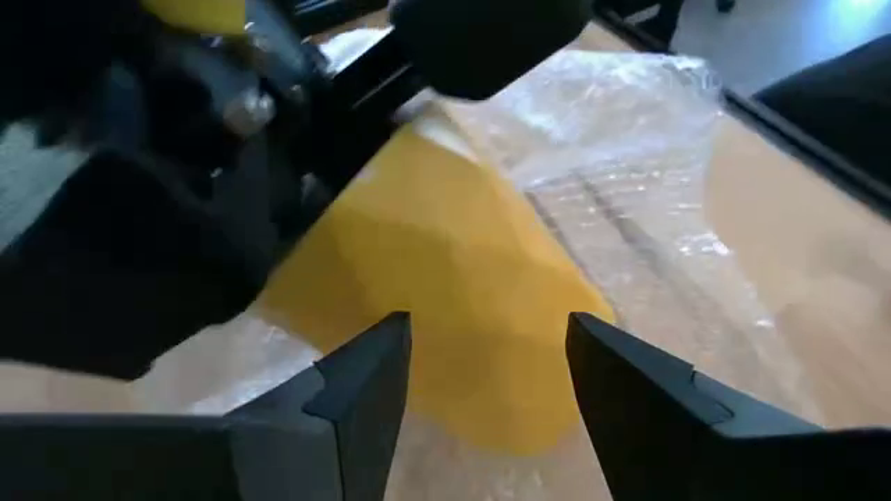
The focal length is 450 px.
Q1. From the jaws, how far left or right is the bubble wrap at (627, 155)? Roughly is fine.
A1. right by 0.09 meters

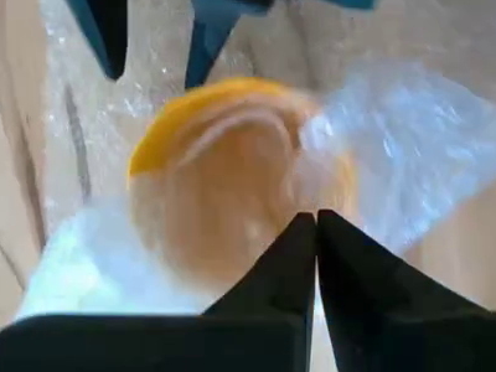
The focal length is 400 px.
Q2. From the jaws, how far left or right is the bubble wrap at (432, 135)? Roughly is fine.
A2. right by 0.08 meters

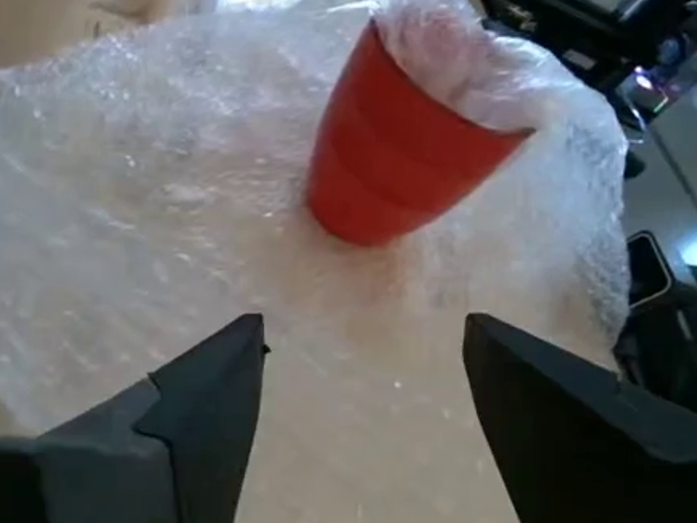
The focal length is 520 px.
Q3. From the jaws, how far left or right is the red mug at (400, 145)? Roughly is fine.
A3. right by 0.03 meters

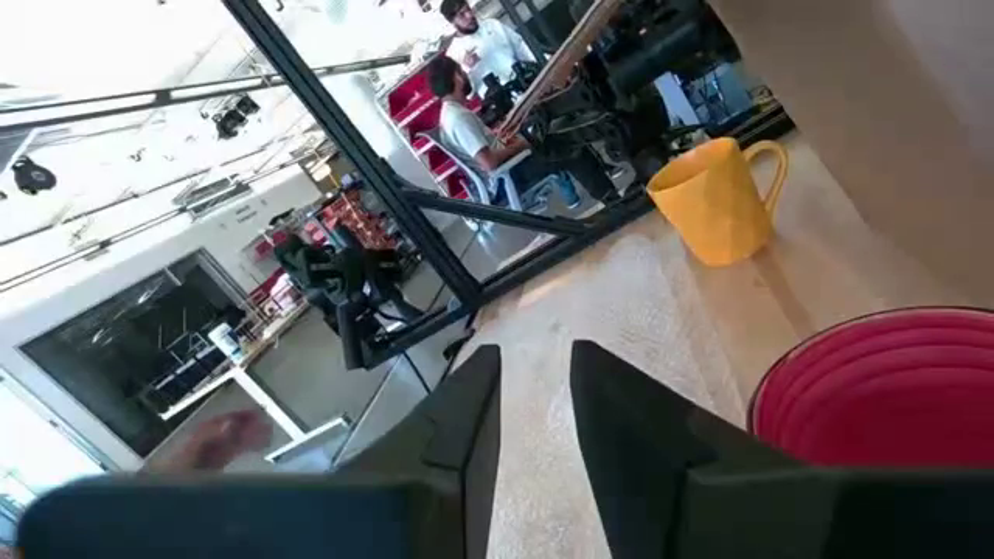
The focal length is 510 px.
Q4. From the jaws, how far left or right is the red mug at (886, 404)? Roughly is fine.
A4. right by 0.14 meters

